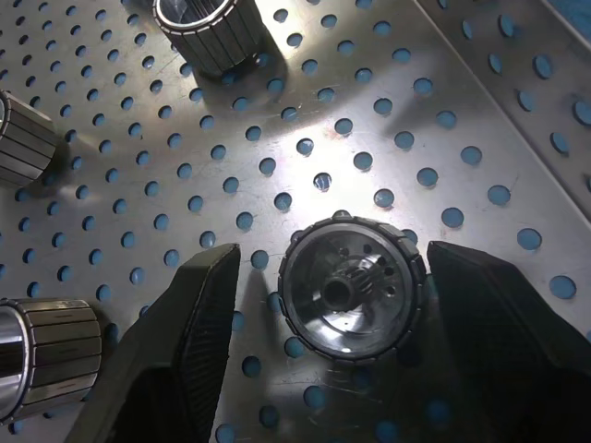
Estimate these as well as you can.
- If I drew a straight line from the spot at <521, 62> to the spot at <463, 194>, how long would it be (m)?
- 0.039 m.
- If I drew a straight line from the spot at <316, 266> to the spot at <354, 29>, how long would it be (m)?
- 0.094 m.
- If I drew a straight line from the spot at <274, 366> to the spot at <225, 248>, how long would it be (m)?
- 0.039 m.
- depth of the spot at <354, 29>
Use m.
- 0.134 m.
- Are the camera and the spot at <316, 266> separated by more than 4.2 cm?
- Yes.
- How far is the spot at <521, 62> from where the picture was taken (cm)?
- 9.9 cm.
